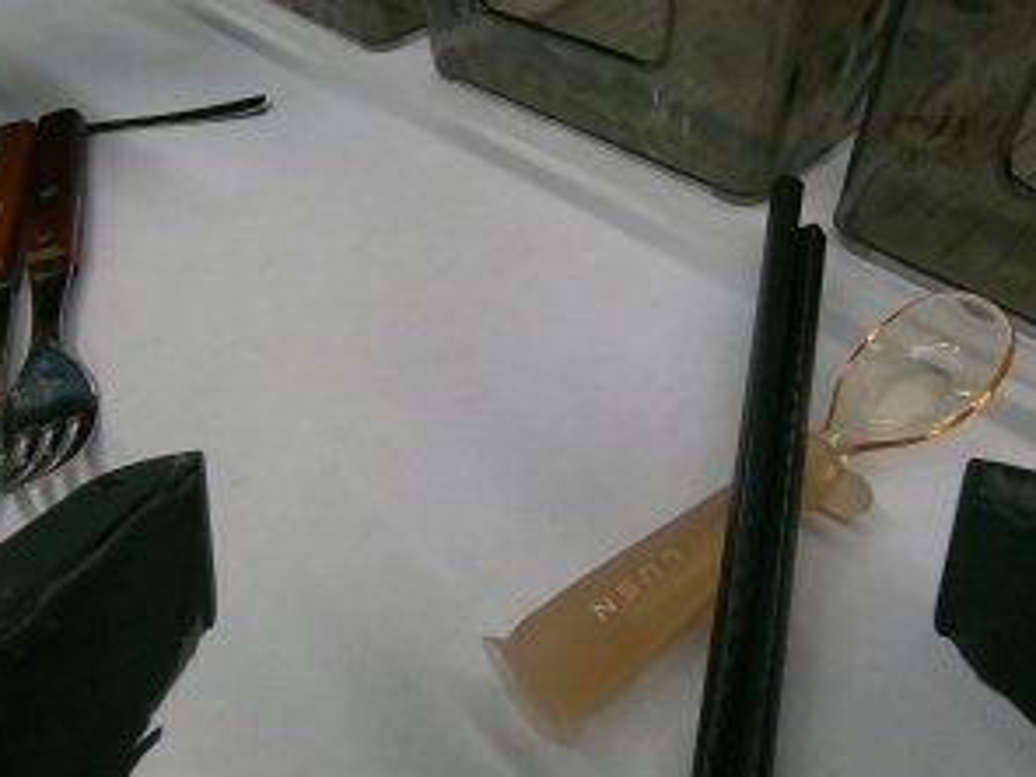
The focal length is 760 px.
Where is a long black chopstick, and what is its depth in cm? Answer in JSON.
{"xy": [729, 757], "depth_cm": 11.6}
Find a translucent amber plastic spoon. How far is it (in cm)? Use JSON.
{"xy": [925, 369], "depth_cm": 16.7}
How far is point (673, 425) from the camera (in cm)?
16.9
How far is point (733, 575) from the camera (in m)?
0.131
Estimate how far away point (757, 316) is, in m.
0.166
